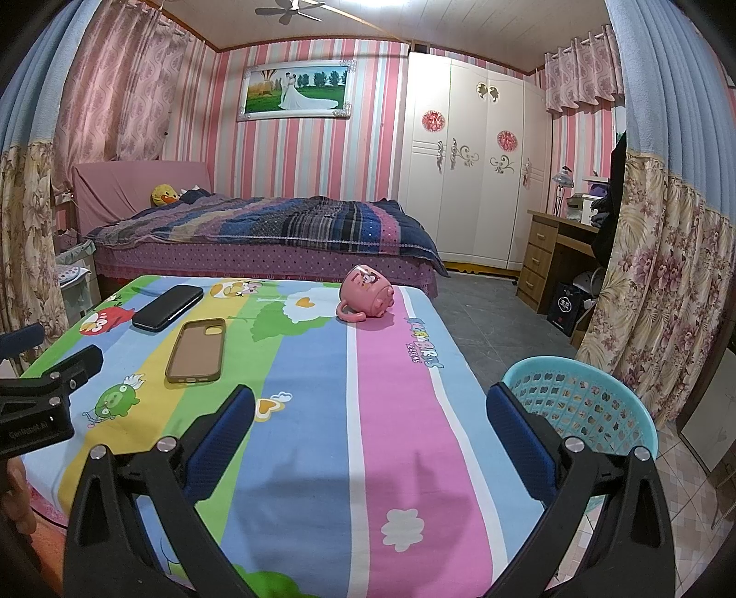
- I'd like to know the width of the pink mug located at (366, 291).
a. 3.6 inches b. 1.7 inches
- a.
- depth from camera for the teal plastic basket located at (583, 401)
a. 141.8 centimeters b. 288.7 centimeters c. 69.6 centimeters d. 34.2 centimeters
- d.
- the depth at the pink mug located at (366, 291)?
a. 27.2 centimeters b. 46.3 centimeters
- b.
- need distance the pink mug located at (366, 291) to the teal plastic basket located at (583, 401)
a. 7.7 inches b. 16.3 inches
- b.
